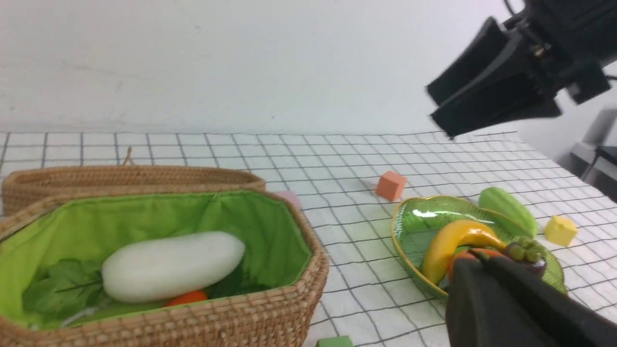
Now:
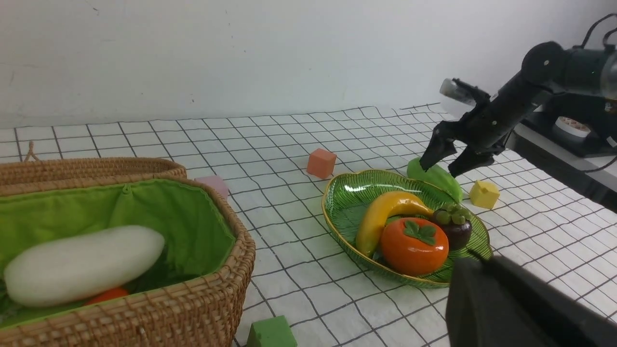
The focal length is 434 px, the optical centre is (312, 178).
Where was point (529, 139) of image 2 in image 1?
[611, 176]
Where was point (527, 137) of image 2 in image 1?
[609, 173]
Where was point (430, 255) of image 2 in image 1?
hidden
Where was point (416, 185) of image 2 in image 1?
[488, 215]
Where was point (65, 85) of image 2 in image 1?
[161, 97]
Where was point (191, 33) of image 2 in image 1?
[276, 54]
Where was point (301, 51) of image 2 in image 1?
[378, 74]
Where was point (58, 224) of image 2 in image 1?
[153, 225]
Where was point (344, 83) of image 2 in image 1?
[419, 106]
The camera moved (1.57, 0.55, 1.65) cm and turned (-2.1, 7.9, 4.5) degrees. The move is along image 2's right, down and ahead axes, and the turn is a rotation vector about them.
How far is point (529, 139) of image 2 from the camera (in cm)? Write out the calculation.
In image 1: (611, 176)
Lens distortion: small
Corrected for the turn = (611, 176) rotated by (2.1, -7.9, -4.5) degrees = (529, 141)
Shift in y = 141 − 139 = 2 px, too small to triangulate
Depth ≈ 142.9 cm
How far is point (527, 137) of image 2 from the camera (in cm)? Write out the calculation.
In image 1: (609, 173)
Lens distortion: small
Corrected for the turn = (609, 173) rotated by (2.1, -7.9, -4.5) degrees = (527, 139)
Shift in y = 139 − 137 = 2 px, too small to triangulate
Depth ≈ 143.4 cm
